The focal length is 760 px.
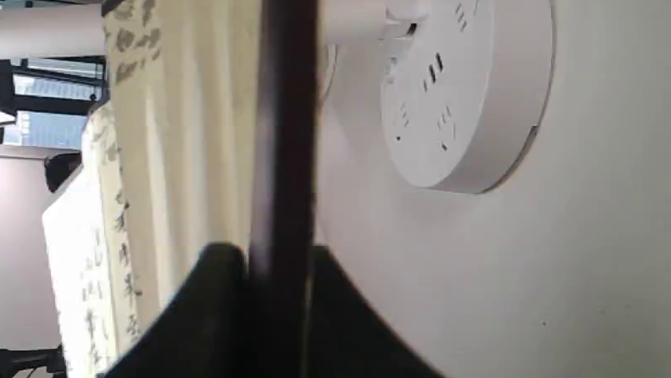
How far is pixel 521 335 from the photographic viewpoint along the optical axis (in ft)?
1.286

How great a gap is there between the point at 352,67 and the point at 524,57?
30.5 cm

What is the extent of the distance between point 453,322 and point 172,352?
395 mm

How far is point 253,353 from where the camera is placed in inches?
3.28

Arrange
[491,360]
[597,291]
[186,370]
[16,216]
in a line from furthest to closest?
[16,216]
[491,360]
[597,291]
[186,370]

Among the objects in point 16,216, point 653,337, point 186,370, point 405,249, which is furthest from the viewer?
point 16,216

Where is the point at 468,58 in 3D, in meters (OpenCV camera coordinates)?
(0.066, -0.065, 0.383)

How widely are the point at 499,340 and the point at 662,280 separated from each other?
0.124m

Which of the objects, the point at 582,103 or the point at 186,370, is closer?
the point at 186,370

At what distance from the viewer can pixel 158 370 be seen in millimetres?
78

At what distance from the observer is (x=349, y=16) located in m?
0.426

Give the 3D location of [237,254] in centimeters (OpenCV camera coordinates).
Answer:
(-1.4, 1.0, 11.1)

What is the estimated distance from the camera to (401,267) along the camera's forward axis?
0.536 m

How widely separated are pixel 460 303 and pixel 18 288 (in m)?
3.707

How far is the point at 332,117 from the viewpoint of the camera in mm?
706

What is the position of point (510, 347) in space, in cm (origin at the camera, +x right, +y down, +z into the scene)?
(8.7, 7.9, 40.2)

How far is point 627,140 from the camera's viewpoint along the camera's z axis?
1.050ft

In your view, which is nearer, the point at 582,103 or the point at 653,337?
the point at 653,337

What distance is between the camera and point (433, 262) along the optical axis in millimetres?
490

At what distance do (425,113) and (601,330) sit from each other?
14.9cm

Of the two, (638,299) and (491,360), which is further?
(491,360)

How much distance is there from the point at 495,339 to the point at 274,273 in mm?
344

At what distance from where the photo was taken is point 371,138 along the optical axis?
23.85 inches
